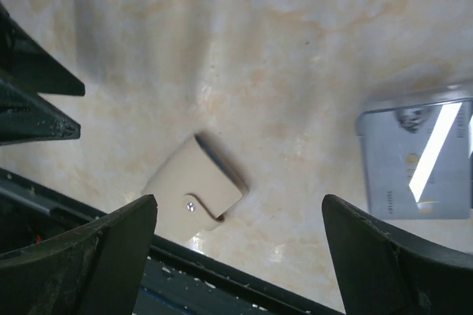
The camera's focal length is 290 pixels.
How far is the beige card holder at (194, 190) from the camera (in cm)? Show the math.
Physical size: about 8.6 cm
Opposite edges: (160, 168), (217, 225)
Apparent size = sqrt((217 - 160)^2 + (225 - 168)^2) = 81 px
Depth = focal length * physical size / apparent size = 290 * 8.6 / 81 = 30.8 cm
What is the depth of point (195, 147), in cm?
27.0
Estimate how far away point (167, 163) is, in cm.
29.8
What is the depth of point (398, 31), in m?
0.194
